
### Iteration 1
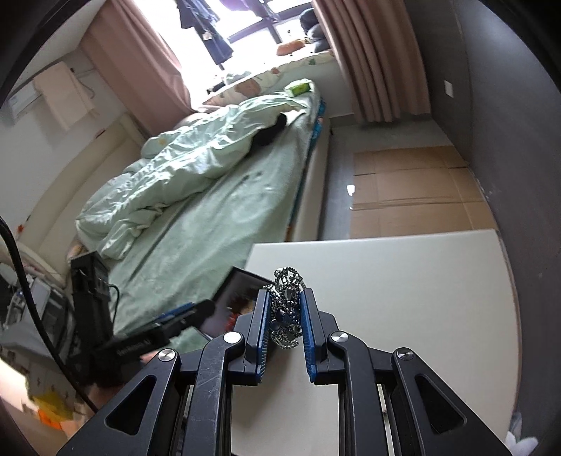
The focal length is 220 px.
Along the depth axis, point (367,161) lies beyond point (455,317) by 95.0cm.
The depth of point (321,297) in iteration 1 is 29.6cm.

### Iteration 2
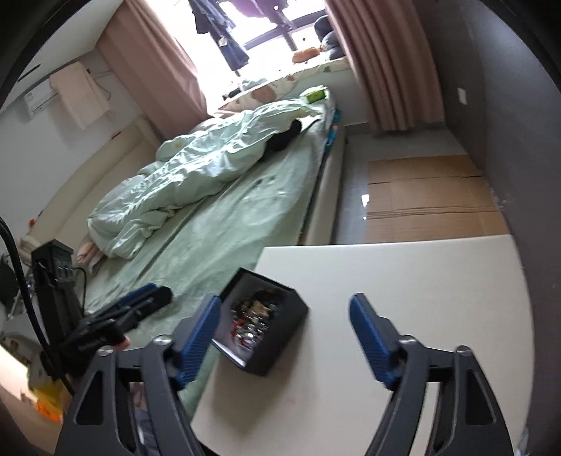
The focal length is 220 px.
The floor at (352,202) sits 105.6cm from the camera.
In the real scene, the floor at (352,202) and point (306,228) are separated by 52.2cm, point to point.
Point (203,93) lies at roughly 143.5cm from the camera.
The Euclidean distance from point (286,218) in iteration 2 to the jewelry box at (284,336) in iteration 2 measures 30.7cm.

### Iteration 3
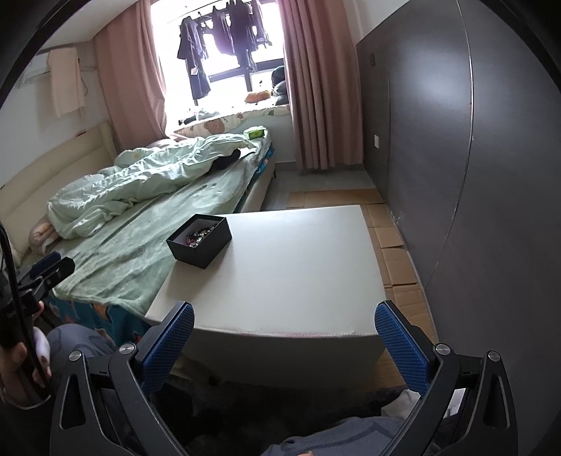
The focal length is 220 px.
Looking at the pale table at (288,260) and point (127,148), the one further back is point (127,148).
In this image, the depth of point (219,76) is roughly 214.4cm.
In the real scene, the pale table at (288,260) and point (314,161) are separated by 155.7cm, point to point.
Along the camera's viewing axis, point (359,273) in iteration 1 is 29.2cm out.
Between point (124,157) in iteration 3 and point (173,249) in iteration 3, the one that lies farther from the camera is point (124,157) in iteration 3.
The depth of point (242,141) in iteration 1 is 67.2cm.
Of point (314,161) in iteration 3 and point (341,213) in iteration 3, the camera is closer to point (341,213) in iteration 3.
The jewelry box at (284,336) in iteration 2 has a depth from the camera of 25.1cm.
